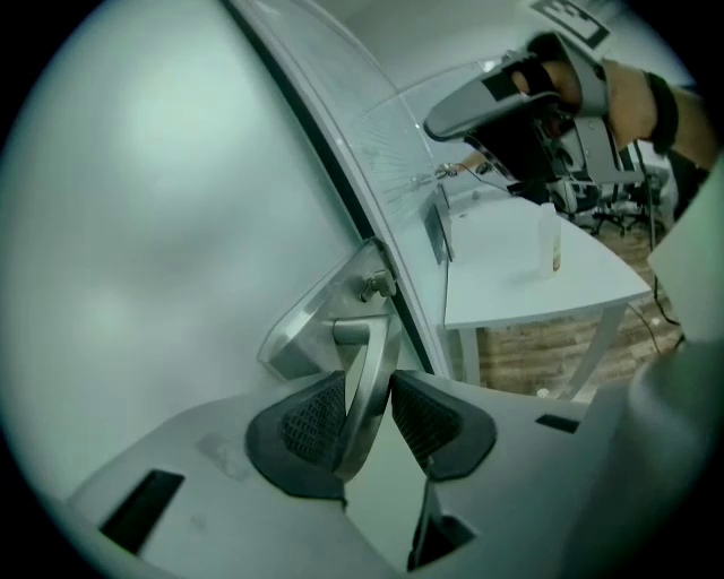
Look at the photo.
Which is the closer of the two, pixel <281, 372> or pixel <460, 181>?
Pixel <281, 372>.

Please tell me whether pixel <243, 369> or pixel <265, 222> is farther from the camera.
Pixel <265, 222>.

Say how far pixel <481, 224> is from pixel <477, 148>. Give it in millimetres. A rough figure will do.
~947 mm.

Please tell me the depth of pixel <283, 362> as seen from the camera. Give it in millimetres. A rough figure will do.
~118 mm.

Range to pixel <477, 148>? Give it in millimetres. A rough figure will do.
~128 mm.

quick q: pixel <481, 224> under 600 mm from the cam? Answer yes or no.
No.

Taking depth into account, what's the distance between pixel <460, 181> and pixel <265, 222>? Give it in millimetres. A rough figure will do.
~2329 mm.

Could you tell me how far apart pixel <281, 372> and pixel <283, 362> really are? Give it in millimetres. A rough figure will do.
~9 mm.

